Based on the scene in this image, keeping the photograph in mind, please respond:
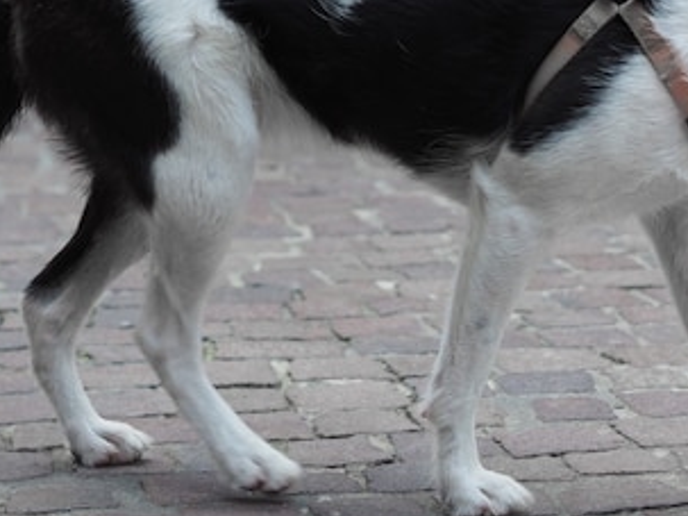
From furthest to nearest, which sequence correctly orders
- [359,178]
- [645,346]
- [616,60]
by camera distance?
[359,178] > [645,346] > [616,60]

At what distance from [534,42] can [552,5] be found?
7 centimetres

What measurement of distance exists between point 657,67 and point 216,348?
1.73m

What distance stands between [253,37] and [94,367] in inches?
52.3

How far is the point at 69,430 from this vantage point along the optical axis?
15.4 ft

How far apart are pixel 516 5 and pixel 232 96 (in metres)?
0.54

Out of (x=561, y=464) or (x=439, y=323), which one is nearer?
(x=561, y=464)

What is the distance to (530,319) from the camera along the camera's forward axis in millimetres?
5650

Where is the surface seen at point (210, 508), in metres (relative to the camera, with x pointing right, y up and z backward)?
(-0.25, -0.47, -4.44)

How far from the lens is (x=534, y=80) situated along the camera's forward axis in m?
4.14

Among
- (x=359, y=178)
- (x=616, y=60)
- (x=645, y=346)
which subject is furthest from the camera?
(x=359, y=178)

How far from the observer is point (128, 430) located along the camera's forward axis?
4730 millimetres

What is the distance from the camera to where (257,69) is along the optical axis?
4.28m

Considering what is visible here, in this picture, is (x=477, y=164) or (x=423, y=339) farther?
(x=423, y=339)

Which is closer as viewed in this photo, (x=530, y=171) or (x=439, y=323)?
(x=530, y=171)

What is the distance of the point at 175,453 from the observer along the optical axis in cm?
479

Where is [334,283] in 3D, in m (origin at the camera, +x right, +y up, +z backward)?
(-0.02, -0.06, -6.00)

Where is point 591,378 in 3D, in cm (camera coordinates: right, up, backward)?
(55, -27, -516)

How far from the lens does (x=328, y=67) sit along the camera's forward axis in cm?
425

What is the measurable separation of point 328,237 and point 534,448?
1.83 metres

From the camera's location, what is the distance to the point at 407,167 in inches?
172

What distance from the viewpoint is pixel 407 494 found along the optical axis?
14.7 feet

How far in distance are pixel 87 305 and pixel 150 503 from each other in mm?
474
